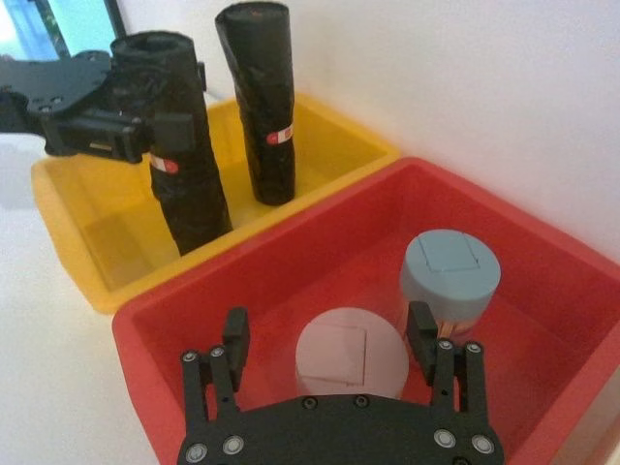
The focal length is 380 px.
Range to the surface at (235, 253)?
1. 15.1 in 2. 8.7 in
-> 2. 8.7 in
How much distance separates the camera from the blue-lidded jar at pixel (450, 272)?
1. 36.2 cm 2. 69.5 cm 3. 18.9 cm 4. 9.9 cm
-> 3. 18.9 cm
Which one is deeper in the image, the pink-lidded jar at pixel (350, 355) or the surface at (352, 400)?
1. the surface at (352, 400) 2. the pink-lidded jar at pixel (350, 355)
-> 2. the pink-lidded jar at pixel (350, 355)
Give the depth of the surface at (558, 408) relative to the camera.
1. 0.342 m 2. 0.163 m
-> 2. 0.163 m
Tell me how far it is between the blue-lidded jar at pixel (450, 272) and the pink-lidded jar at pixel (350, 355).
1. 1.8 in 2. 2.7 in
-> 2. 2.7 in
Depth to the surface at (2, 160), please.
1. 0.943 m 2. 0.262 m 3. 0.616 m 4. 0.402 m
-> 4. 0.402 m
